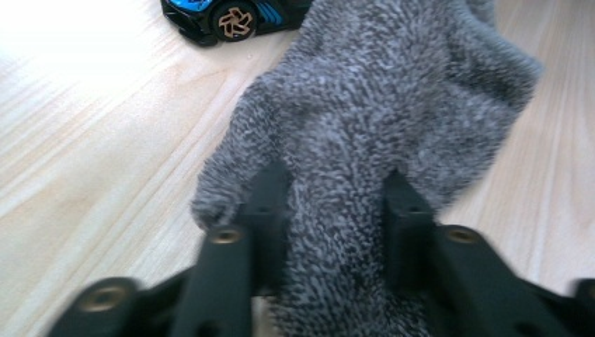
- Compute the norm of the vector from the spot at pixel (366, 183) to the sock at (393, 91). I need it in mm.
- 28mm
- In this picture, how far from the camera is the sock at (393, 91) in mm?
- 84mm
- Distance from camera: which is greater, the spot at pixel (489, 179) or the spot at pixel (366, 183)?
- the spot at pixel (489, 179)
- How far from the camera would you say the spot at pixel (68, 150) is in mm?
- 126mm
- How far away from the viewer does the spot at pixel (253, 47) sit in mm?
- 156mm
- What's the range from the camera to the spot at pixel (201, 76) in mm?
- 146mm
